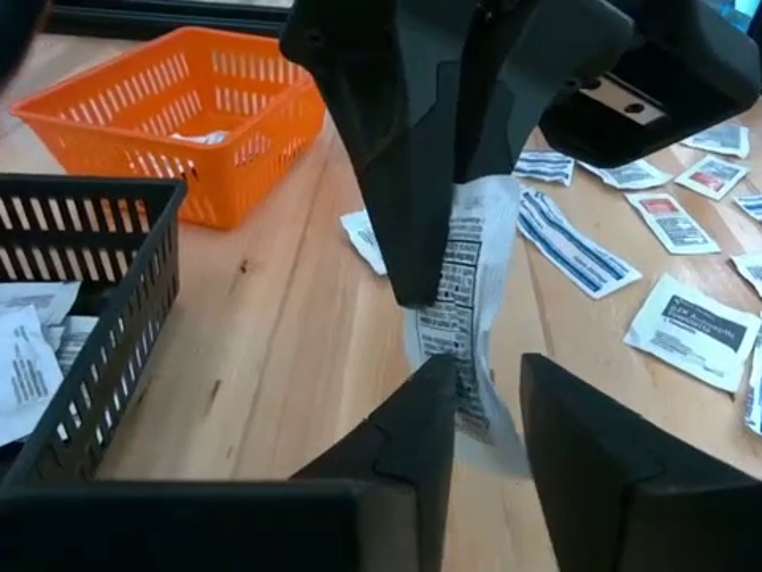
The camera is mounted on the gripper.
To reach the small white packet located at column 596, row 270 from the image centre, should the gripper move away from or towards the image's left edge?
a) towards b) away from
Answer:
b
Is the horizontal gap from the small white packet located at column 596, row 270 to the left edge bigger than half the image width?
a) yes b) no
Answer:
a
